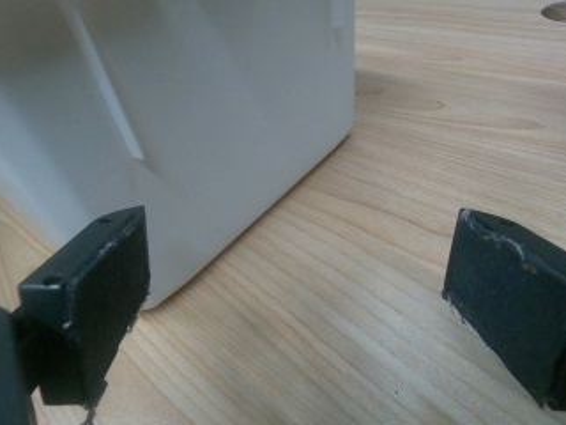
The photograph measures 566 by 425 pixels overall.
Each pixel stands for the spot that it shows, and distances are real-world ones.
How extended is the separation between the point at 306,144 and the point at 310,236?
4.5 cm

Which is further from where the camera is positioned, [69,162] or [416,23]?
[416,23]

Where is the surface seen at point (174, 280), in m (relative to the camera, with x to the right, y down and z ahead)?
(-0.043, 0.027, 0.150)

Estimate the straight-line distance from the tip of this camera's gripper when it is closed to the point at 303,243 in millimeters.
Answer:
57

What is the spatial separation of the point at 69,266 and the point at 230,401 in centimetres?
8.1

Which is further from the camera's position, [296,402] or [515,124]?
[515,124]

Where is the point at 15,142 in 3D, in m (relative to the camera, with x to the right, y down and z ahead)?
(-0.065, -0.017, 0.088)

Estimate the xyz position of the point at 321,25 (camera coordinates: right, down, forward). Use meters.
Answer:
(0.015, -0.075, 0.156)

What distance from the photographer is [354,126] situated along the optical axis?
230 mm

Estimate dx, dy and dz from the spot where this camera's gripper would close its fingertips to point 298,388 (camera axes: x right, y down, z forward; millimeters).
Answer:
(3, 48, 11)

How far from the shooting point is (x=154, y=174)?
4.78 inches

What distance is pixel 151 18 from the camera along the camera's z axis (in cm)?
10.0

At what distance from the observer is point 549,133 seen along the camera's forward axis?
20.0cm

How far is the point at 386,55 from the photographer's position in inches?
11.58

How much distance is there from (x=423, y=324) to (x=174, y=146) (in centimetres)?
10.4

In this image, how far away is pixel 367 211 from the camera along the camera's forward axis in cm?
17.8

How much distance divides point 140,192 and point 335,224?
0.09 metres

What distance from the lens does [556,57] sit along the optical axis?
254 mm

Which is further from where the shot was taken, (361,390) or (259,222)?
(259,222)

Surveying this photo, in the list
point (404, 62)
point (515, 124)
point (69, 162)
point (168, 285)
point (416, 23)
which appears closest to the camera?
point (69, 162)

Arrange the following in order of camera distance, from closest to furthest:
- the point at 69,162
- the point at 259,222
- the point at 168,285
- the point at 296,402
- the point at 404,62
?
the point at 69,162 < the point at 296,402 < the point at 168,285 < the point at 259,222 < the point at 404,62

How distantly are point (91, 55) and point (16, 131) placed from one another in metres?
0.03

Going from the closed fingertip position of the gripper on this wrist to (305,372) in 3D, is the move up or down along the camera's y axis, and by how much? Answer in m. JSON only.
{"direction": "down", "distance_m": 0.045}

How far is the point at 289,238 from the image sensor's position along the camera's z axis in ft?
0.56

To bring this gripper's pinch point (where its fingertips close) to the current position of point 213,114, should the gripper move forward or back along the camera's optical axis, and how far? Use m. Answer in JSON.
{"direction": "forward", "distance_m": 0.018}

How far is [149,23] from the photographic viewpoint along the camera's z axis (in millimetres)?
100
